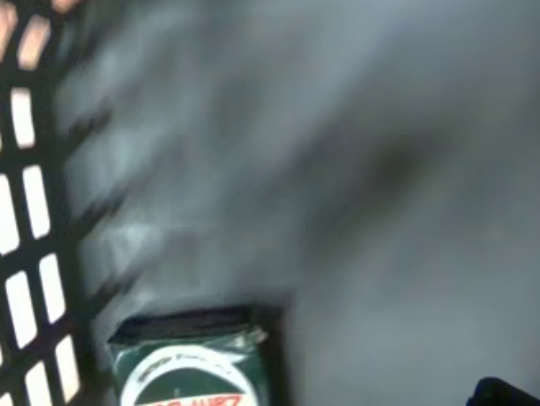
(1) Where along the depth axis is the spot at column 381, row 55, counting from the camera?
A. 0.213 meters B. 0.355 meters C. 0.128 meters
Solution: A
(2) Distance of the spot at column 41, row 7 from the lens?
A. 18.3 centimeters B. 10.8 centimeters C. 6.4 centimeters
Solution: A
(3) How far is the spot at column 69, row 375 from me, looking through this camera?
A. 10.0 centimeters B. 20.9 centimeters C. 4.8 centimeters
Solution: B
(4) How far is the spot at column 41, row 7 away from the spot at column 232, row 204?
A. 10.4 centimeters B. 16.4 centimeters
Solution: A
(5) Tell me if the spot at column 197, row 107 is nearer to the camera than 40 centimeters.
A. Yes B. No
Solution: A
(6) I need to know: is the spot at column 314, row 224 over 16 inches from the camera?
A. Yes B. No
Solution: B
